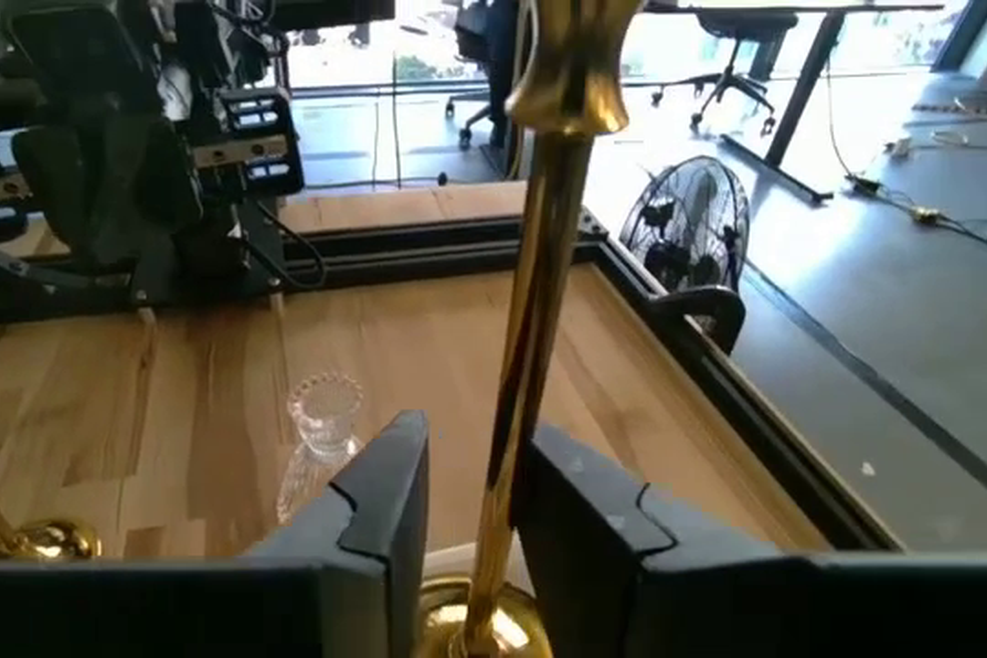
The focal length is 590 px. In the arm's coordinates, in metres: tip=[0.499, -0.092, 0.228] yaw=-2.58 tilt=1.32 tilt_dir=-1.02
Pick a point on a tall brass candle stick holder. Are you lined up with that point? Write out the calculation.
Tall brass candle stick holder: at (536, 275)
Going straight down, the gripper lands at: (457, 627)
Gap right in the image ≈ 0.002 m
Gap up in the image ≈ -0.019 m, ignoring height (the point only appears above the landing spot because of the viewpoint)
Image right, in the arm's axes = (cos(yaw), sin(yaw)) = (cos(-2.58), sin(-2.58)) = (-0.846, -0.533)
Image up, in the arm's axes = (-sin(yaw), cos(yaw)) = (0.533, -0.846)
Move = gap right × image right + gap up × image up = 0.002 × (-0.846, -0.533) + (-0.019) × (0.533, -0.846) = (-0.012, 0.015) m
Target = tip + move = (0.499, -0.092) + (-0.012, 0.015) = (0.487, -0.077) m
Length of the move = √((-0.012)² + 0.015²) = 0.019 m
Lined up (within 0.02 m)? 0.019 < 0.02, so yes
